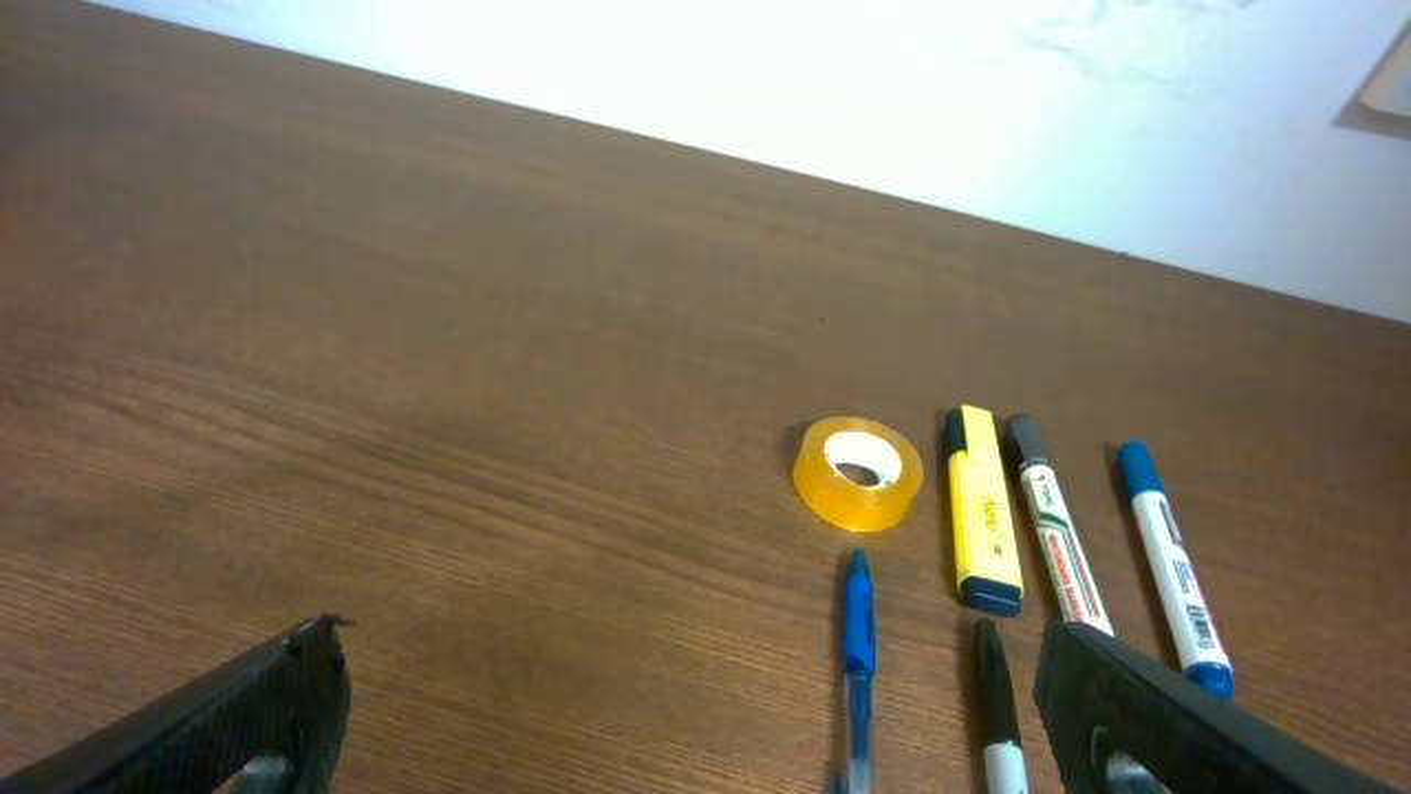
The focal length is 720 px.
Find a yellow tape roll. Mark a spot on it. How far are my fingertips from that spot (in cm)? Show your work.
Where the fingertips would meet: at (697, 657), depth ~ 9.5 cm
Yellow tape roll: at (849, 444), depth ~ 33.1 cm
Ahead = object depth - fingertip depth = 33.1 - 9.5 = 23.6 cm
Right of the fingertips ~ 7.0 cm
Down from the fingertips ~ -1.2 cm
Total distance = sqrt(ahead**2 + right**2 + down**2) = sqrt(23.6**2 + 7.0**2 + (-1.2)**2) = 24.6 cm
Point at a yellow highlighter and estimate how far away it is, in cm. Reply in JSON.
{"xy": [986, 554], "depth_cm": 29.5}
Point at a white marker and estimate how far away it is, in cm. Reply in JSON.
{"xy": [1070, 572], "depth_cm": 29.6}
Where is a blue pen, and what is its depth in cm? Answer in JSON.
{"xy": [860, 618], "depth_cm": 26.7}
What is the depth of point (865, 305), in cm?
45.4
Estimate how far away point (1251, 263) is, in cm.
57.2
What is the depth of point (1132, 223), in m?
0.571
